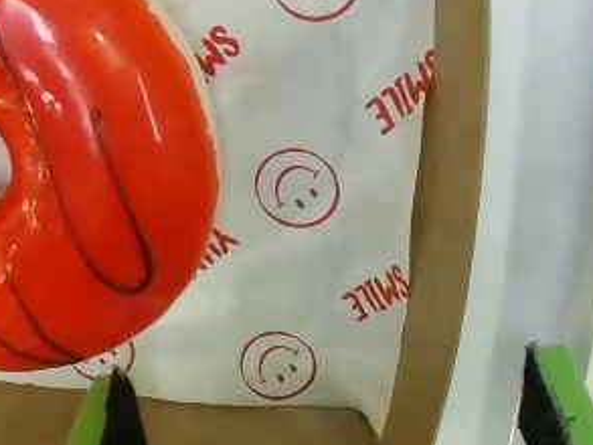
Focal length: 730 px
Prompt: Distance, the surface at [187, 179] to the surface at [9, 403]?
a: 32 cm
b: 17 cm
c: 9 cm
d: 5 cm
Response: c

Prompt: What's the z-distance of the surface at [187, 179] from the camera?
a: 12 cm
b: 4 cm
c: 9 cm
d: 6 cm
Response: a

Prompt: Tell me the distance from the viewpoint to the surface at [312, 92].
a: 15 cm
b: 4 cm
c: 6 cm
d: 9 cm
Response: a

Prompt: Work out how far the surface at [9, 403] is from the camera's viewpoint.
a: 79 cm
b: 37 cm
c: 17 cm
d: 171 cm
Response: c

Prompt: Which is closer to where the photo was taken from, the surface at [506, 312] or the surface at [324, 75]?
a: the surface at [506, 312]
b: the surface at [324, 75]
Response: b

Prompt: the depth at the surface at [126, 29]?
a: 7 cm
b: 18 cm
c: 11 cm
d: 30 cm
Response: c

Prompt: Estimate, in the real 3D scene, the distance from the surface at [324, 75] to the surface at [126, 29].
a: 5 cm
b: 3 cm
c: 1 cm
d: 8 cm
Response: a

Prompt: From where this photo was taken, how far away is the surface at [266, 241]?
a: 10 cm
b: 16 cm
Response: b

